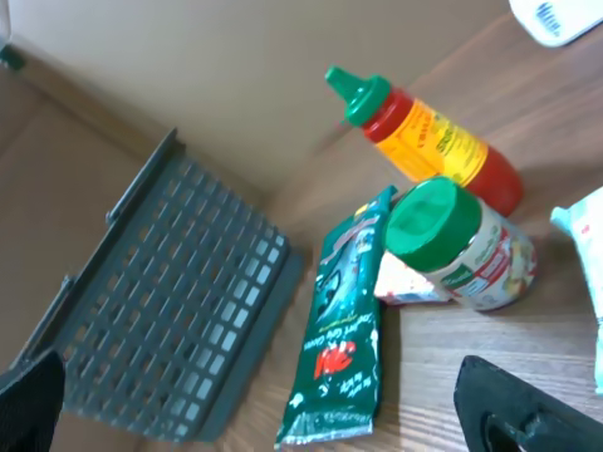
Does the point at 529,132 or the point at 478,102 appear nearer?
the point at 529,132

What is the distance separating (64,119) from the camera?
996mm

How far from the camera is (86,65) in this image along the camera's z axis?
96.3 cm

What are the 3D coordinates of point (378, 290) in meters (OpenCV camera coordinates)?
(0.071, 0.061, 0.392)

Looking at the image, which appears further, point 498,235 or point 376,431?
point 376,431

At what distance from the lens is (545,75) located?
0.406 meters

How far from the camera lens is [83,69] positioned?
98.3 cm

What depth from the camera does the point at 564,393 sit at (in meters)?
0.236

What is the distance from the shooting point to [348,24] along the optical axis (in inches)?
25.20

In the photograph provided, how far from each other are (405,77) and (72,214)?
815mm

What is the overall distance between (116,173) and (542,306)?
100.8cm

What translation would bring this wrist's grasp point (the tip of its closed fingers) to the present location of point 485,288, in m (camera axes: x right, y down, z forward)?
(0.130, 0.006, 0.187)

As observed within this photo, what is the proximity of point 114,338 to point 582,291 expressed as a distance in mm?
468

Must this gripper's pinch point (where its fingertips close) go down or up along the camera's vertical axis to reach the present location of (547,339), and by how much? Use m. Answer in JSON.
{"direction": "down", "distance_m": 0.034}

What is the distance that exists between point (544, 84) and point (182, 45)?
0.656 metres

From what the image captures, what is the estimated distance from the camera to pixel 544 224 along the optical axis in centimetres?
31.0

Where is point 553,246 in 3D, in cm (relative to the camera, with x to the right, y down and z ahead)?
(17.0, 1.4, 29.5)

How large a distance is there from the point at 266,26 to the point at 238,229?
364 millimetres

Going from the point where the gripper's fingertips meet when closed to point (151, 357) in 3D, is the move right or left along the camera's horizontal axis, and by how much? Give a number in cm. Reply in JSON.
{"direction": "left", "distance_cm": 18.4}

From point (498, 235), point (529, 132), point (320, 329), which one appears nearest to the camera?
point (498, 235)

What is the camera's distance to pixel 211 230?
0.566m

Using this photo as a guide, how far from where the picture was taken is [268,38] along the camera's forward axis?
71.5 cm

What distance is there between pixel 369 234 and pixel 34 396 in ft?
1.342

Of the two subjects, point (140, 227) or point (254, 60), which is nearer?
point (140, 227)

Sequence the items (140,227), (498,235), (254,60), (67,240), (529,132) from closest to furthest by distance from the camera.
(498,235) → (529,132) → (140,227) → (254,60) → (67,240)

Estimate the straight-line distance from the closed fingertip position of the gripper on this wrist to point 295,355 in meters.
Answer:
0.427

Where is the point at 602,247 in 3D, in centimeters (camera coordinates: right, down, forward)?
(15.3, 1.1, 22.4)
